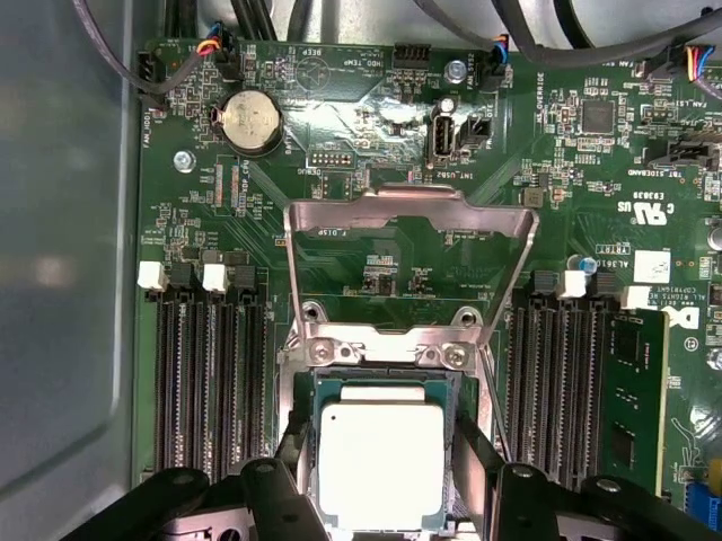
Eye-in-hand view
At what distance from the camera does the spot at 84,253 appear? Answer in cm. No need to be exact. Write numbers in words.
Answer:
Thirteen centimetres.
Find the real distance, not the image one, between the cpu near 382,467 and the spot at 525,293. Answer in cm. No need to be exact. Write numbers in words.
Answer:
Eight centimetres.
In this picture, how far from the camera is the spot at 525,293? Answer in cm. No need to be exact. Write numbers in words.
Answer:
Sixteen centimetres.
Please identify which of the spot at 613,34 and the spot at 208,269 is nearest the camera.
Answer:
The spot at 208,269.
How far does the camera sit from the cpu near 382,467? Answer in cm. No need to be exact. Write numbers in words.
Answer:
Fifteen centimetres.
